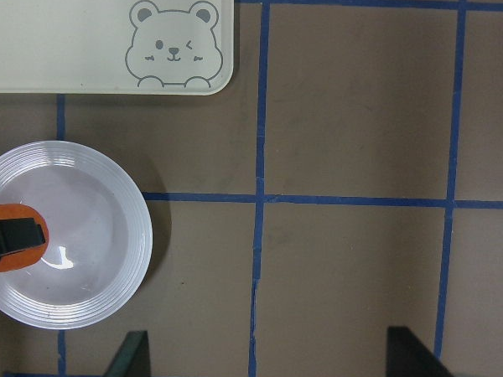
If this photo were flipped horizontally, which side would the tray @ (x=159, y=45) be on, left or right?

right

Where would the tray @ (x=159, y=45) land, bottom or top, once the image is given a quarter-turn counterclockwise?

bottom

